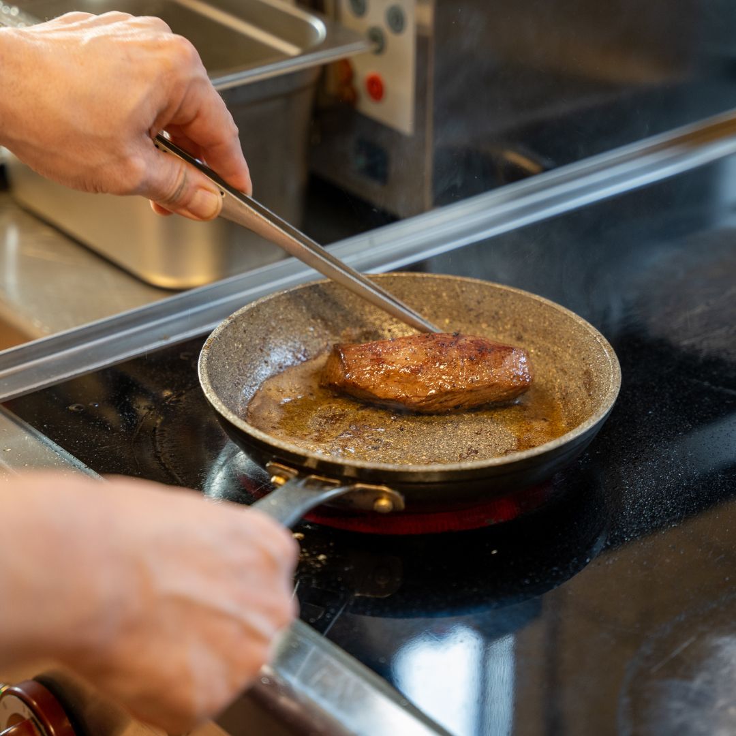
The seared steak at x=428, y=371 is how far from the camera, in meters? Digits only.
0.888
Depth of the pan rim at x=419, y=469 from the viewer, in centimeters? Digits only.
75.8
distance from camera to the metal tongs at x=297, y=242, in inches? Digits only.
34.6
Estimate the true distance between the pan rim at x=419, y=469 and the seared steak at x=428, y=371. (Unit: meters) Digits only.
0.140
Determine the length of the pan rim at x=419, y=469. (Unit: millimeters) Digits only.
219
